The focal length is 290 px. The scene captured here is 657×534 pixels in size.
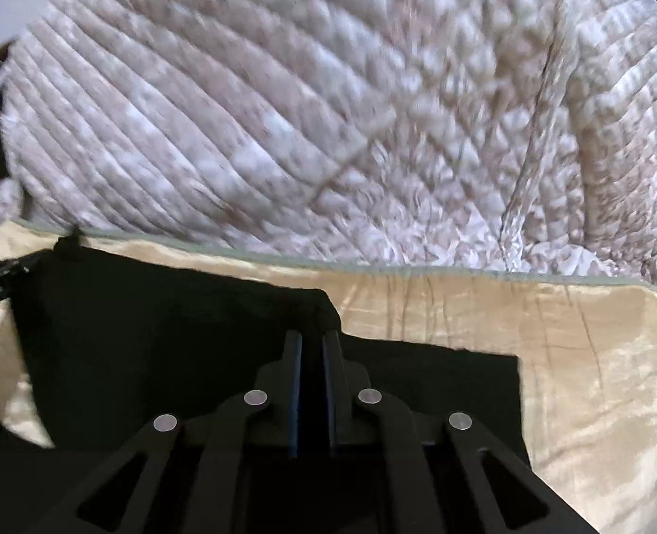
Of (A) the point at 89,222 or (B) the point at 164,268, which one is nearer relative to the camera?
(B) the point at 164,268

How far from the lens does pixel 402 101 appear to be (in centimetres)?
19.5

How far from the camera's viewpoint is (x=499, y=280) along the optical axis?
233mm

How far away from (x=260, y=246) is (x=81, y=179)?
0.29 m

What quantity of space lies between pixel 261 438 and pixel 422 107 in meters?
0.24

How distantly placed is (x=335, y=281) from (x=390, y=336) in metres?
0.07

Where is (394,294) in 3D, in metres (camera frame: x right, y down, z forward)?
(0.054, 0.022, 0.236)

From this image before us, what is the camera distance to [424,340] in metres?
0.20

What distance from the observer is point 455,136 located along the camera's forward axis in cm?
22.5

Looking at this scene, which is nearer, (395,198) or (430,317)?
(430,317)

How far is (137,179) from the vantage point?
28.1cm

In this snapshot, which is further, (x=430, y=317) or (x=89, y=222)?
(x=89, y=222)

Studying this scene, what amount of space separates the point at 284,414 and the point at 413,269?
0.670 feet

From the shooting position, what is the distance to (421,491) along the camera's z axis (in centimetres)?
4.6

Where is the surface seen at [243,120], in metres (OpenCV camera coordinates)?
(-0.076, -0.134, 0.235)

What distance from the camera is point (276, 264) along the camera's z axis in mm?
269

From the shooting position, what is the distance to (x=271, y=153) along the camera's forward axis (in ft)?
0.79
